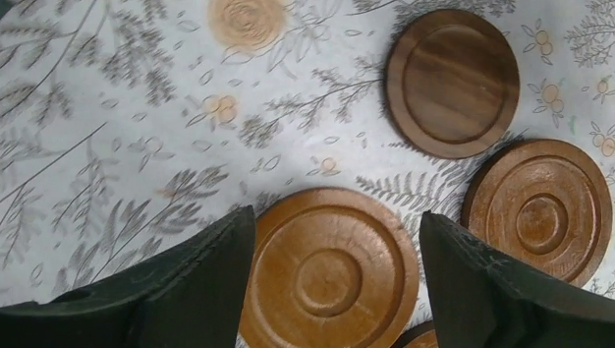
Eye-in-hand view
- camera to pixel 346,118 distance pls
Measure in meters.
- ~0.244 meters
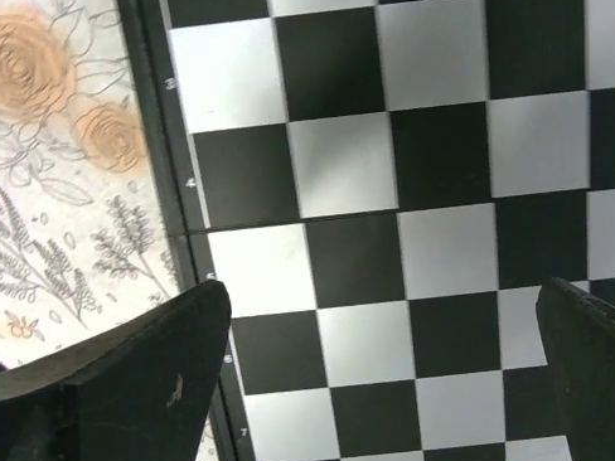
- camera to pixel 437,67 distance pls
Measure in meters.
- ~0.188 meters
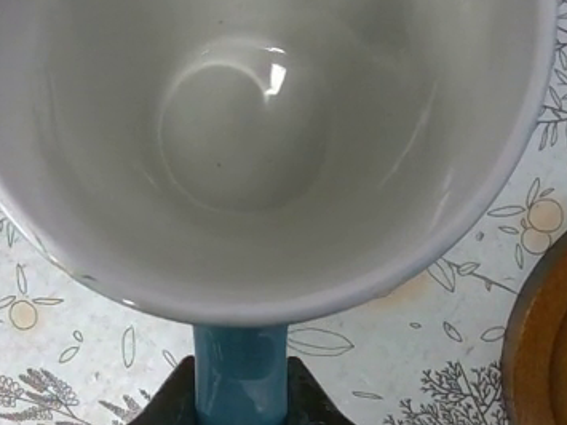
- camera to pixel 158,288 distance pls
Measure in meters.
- ~0.093 meters
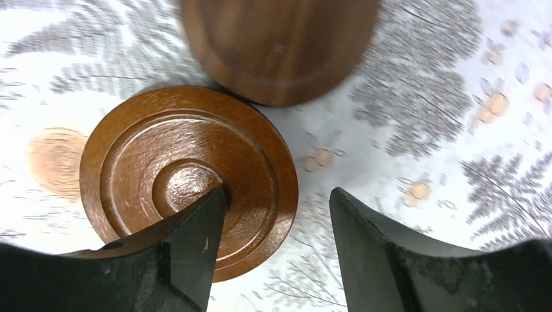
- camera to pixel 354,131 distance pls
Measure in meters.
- ~0.148 meters
